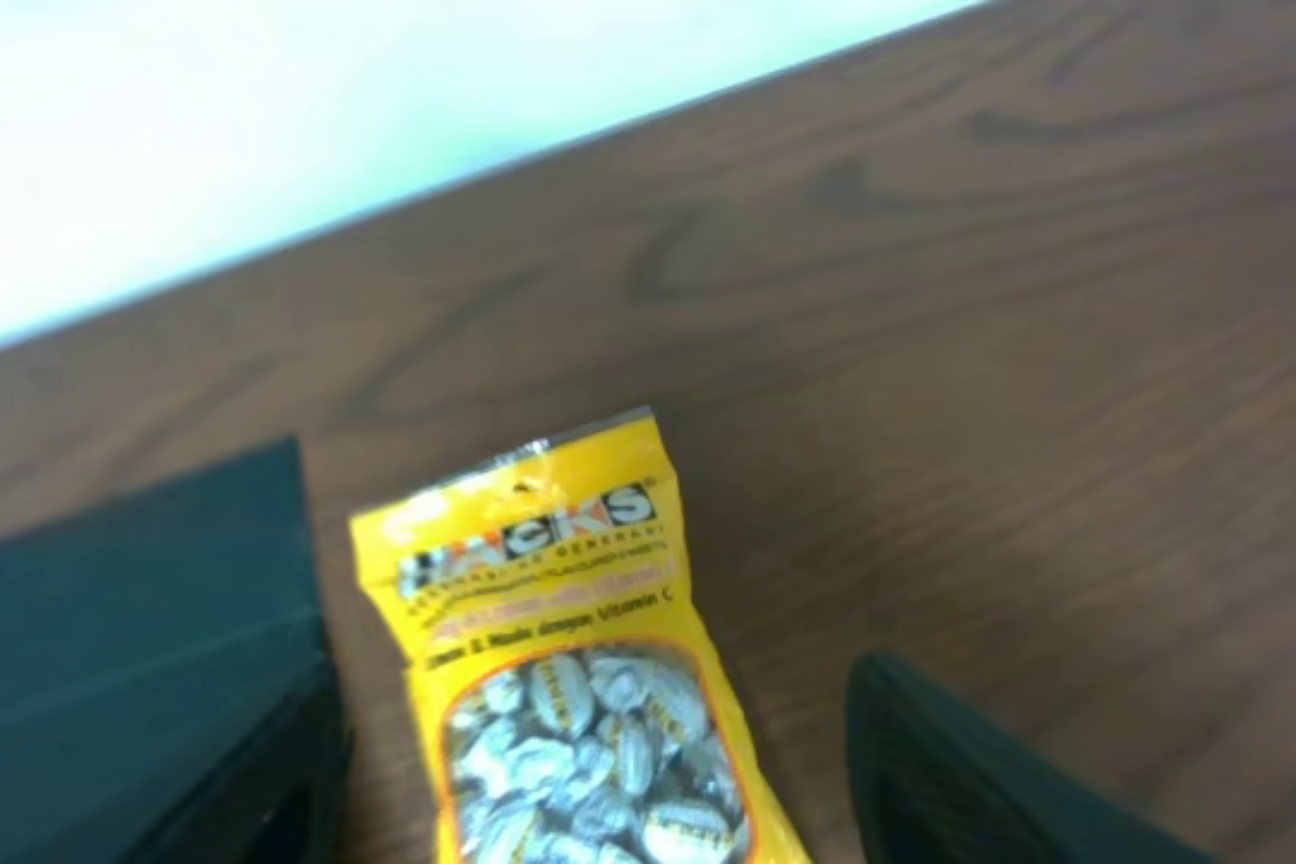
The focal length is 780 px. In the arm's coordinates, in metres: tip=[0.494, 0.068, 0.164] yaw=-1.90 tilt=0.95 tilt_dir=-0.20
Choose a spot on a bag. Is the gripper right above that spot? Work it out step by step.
Bag: at (524, 574)
Spot straight below the gripper: (672, 800)
Offset right in the picture ≈ -0.043 m
Offset up in the picture ≈ 0.065 m
Picture right, in the arm's axes = (cos(yaw), sin(yaw)) = (cos(-1.90), sin(-1.90)) = (-0.323, -0.946)
Picture up, in the arm's axes = (-sin(yaw), cos(yaw)) = (0.946, -0.323)
Move = offset right × picture right + offset up × picture up = -0.043 × (-0.323, -0.946) + 0.065 × (0.946, -0.323) = (0.075, 0.020) m
Target = tip + move = (0.494, 0.068) + (0.075, 0.020) = (0.569, 0.088) m
Length of the move = √(0.075² + 0.020²) = 0.078 m
Lined up (within 0.02 m)? 0.078 ≥ 0.02, so no
